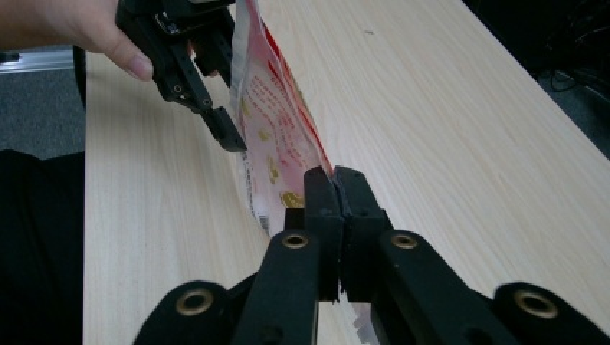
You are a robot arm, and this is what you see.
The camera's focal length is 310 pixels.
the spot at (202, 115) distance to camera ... 23.2cm
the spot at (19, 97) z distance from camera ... 103.0cm
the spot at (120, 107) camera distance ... 34.0cm
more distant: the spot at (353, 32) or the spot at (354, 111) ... The spot at (353, 32)
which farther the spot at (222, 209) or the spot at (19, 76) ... The spot at (19, 76)
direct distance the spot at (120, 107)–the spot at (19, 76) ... 109.3cm
